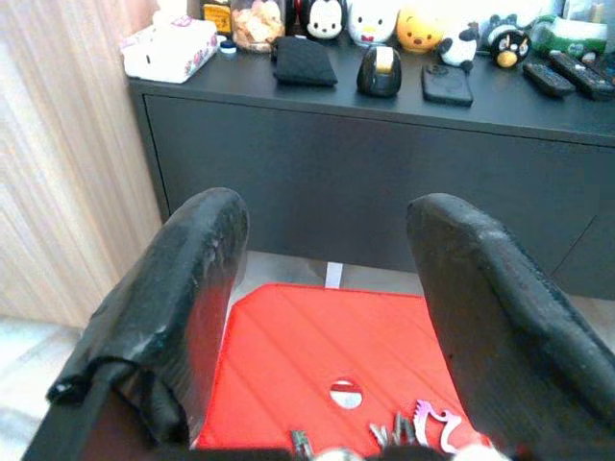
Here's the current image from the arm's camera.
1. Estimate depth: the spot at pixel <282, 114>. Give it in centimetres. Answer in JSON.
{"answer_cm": 61.7}
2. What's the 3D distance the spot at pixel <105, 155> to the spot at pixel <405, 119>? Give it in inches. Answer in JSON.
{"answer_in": 18.1}
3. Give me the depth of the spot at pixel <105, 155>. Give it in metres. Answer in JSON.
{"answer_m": 0.591}
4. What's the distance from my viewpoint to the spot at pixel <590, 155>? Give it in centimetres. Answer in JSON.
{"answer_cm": 59.4}
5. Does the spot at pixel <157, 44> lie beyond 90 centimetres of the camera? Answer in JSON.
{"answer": false}
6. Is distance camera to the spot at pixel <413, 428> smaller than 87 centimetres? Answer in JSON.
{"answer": true}
